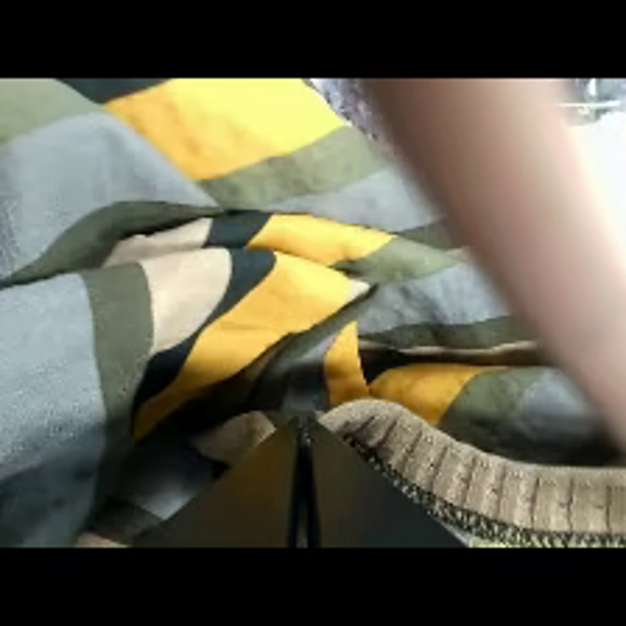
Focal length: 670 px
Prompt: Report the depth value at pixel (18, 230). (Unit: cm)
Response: It's 13 cm away.

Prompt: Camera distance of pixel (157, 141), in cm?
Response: Looks like 16 cm.

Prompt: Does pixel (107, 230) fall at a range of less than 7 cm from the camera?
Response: nope

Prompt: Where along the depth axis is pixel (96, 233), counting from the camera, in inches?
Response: Close to 6 in.

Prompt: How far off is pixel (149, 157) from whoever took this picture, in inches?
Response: 6 in or so.

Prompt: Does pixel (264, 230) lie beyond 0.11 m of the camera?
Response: yep

